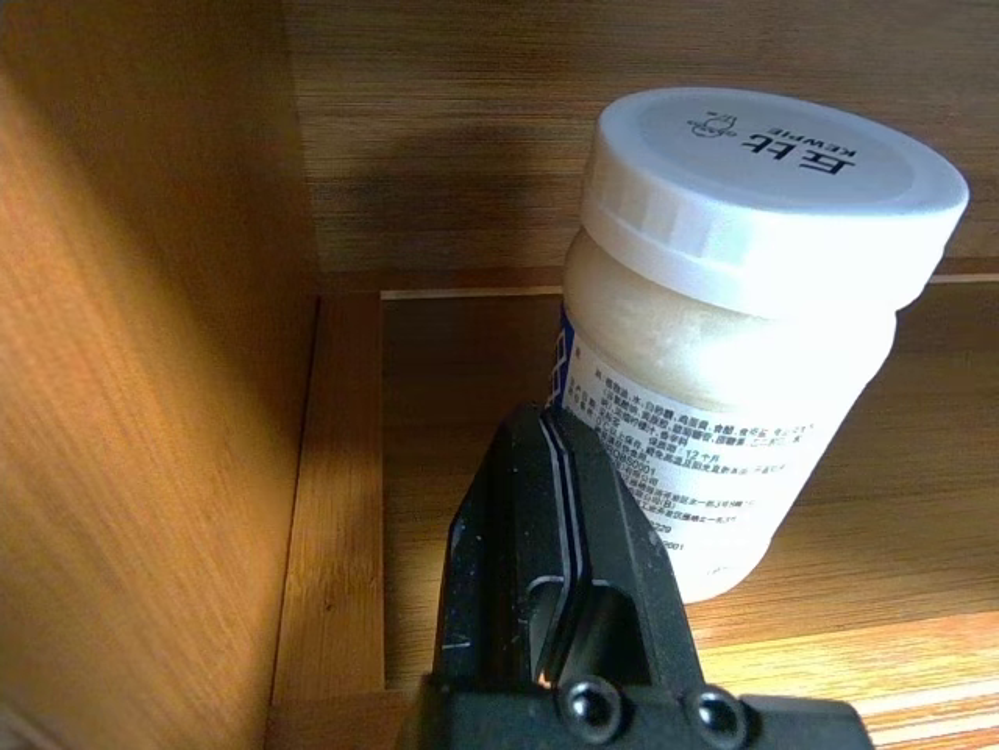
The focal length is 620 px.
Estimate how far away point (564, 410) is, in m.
0.101
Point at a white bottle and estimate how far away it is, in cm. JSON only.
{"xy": [754, 242], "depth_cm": 7.3}
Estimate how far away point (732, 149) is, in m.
0.086
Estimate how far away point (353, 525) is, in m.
0.139
